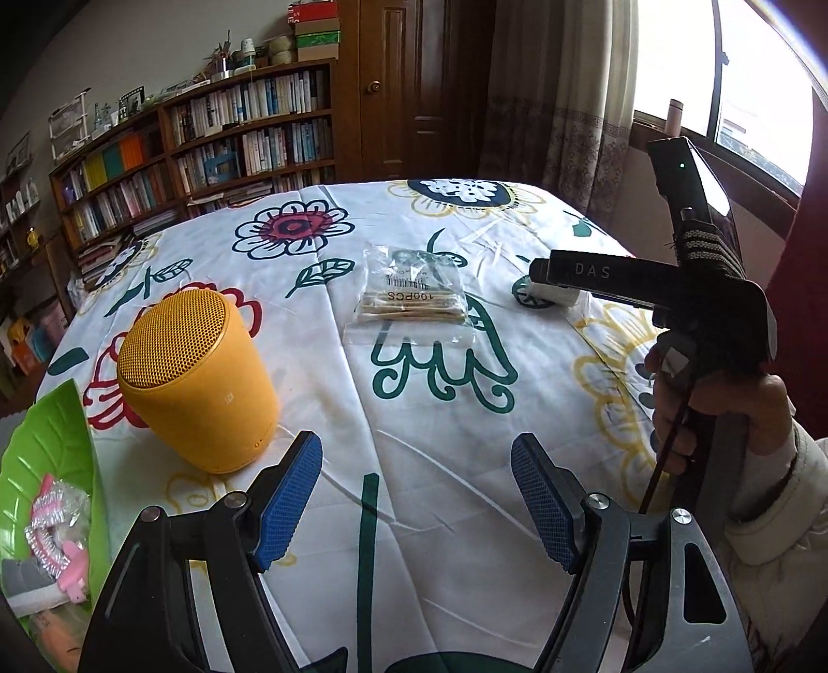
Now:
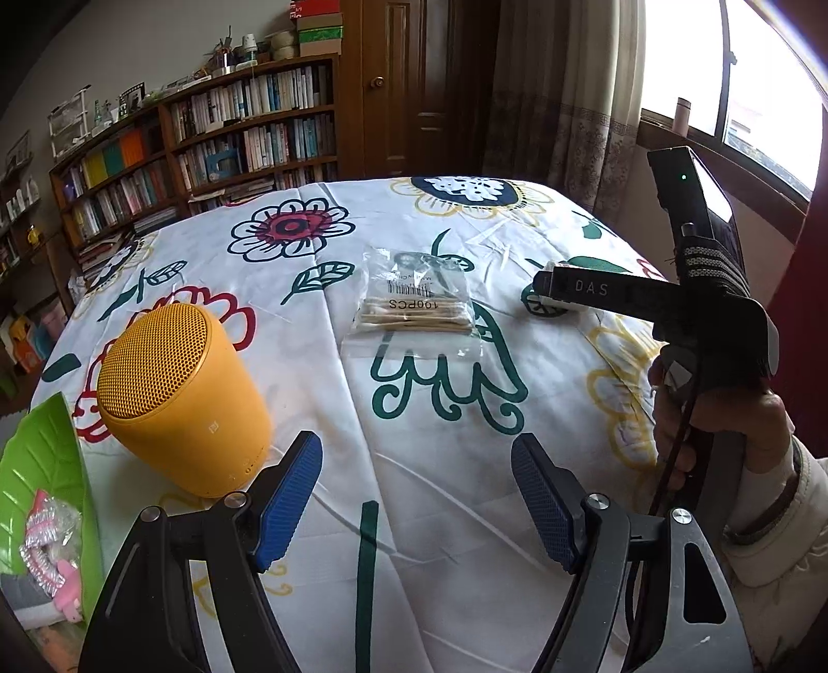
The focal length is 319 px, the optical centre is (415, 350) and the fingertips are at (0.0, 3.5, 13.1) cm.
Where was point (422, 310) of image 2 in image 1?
[418, 301]
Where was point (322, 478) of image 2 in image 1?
[326, 453]
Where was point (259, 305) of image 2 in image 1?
[264, 298]
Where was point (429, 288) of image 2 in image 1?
[425, 281]
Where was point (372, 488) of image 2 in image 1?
[373, 462]
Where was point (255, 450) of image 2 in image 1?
[264, 426]
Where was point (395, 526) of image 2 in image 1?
[394, 496]
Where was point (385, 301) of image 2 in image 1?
[384, 293]
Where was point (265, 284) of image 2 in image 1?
[270, 279]
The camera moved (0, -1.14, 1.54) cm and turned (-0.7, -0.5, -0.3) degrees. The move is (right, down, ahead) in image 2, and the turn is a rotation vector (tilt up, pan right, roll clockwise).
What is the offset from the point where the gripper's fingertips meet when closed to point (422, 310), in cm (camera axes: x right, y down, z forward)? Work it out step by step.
Match in image 1: (418, 301)
Lens distortion: small
Corrected for the turn = (418, 301) rotated by (0.7, 0.5, 0.3) degrees = (421, 297)
Parallax in y = 297 − 310 = -13 px
Pixels from centre = 297 − 350 = -53 px
Depth = (focal length × move down − pixels from centre × move ahead) / parallax = (319 × (-1.14) − (-53) × 1.54) / (-13) = (-363.66 − (-81.62)) / (-13) = -282.04 / (-13) = 21.7 cm
Right of the camera = (x − centre x) × depth / focal length = (422 − 415) × 21.7 / 319 = 0.5 cm
Down from the camera = (y − centre y) × depth / focal length = (310 − 350) × 21.7 / 319 = -2.7 cm
Offset = (right, down, depth) − fingertips = (0.5, -2.7, 21.7) − (0.0, 3.5, 13.1) = (0.5, -6.2, 8.6) cm
Between the fingers? no
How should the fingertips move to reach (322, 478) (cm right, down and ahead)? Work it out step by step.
Match in image 1: (326, 453)
Lens distortion: too large to triangulate
Estimated depth ≈ 14.9 cm
Right of the camera ≈ -4.8 cm
Down from the camera ≈ 6.5 cm
Offset = (right, down, depth) − fingertips = (-4.8, 6.5, 14.9) − (0.0, 3.5, 13.1) = (-4.8, 3.0, 1.8) cm
Between the fingers? no
